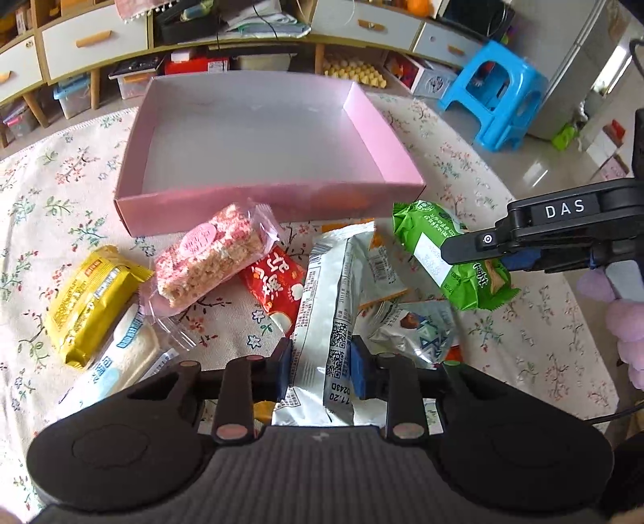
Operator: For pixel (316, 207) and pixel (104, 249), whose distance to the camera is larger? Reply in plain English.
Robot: Pixel (316, 207) is the farther one.
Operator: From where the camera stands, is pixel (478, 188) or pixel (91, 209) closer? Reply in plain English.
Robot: Pixel (91, 209), I think.
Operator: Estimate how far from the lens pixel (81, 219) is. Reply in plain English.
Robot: About 15.3 centimeters.
